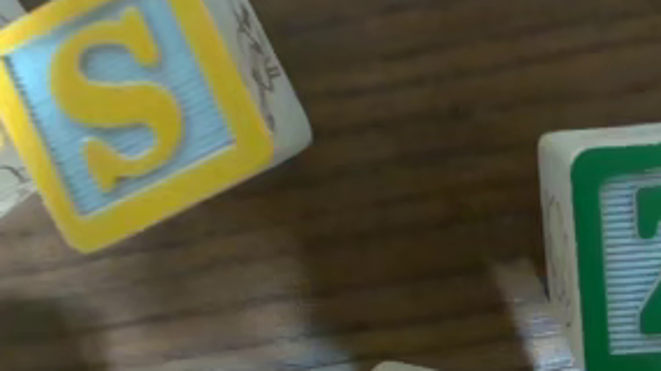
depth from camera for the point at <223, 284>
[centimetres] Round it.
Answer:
13
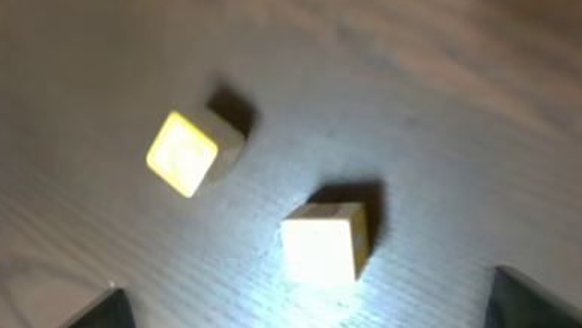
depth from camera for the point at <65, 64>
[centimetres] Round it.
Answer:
28
